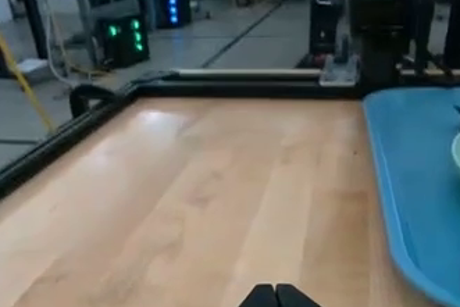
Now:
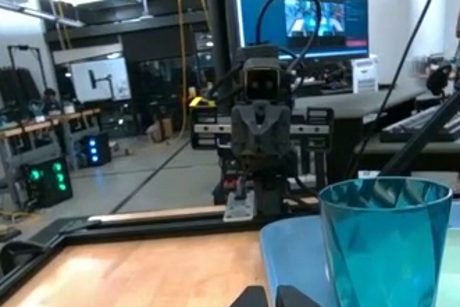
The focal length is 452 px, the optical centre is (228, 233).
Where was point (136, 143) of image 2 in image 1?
[219, 6]
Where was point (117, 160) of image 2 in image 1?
[197, 23]
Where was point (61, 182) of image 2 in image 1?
[138, 42]
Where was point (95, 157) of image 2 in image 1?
[174, 18]
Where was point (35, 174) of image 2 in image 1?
[112, 30]
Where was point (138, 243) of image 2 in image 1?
[219, 101]
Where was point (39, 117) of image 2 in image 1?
out of view
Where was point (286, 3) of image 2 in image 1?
out of view
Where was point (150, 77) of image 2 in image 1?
out of view
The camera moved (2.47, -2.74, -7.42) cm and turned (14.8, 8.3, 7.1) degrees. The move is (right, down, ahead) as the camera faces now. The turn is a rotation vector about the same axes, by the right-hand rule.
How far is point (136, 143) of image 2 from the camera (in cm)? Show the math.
In image 1: (219, 6)
Lens distortion: small
With the camera's turn undone = (219, 6) rotated by (-14.8, -8.3, -7.1) degrees = (137, 142)
Parallax in x = 137 - 136 = 1 px, too small to triangulate
Depth by eye ≈ 571.1 cm
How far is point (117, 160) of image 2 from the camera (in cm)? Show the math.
In image 1: (197, 23)
Lens distortion: small
With the camera's turn undone = (197, 23) rotated by (-14.8, -8.3, -7.1) degrees = (117, 158)
Parallax in y = 158 - 160 = -2 px, too small to triangulate
Depth by eye ≈ 547.7 cm
